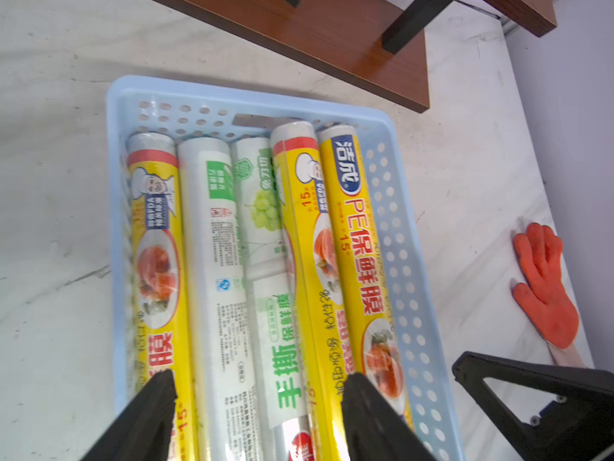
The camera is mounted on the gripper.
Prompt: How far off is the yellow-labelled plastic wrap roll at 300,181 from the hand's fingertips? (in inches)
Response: Approximately 6.9 in.

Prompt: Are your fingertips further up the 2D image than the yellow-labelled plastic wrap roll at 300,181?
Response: No.

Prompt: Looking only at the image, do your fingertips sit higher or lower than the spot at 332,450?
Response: In the image, the fingertips appear higher than the spot at 332,450.

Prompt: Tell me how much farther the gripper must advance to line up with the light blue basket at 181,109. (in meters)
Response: Around 0.172 m to go.

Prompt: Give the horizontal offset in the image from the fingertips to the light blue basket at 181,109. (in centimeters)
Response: Close to 6.2 cm to the left.

